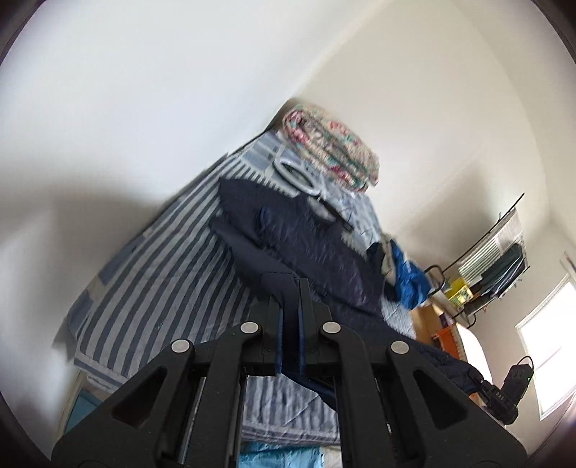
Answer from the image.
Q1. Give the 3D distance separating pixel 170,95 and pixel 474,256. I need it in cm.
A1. 255.8

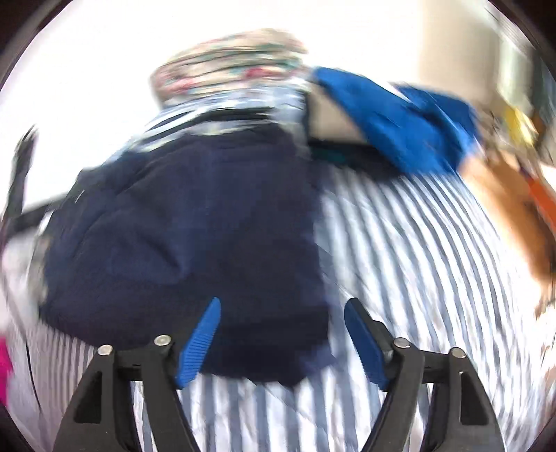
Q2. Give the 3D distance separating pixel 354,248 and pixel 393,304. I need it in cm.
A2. 6.9

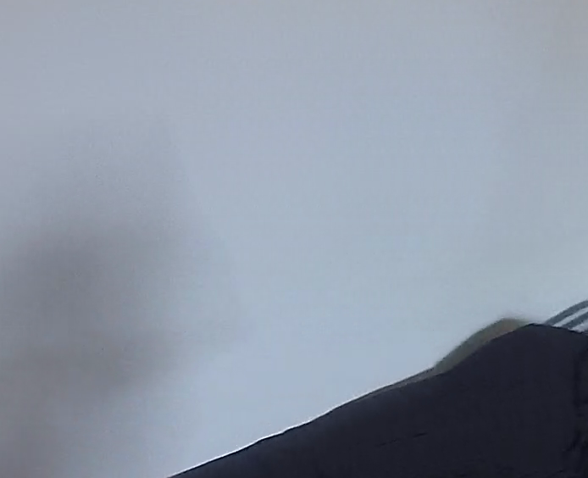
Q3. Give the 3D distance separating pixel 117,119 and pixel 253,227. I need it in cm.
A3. 12.1

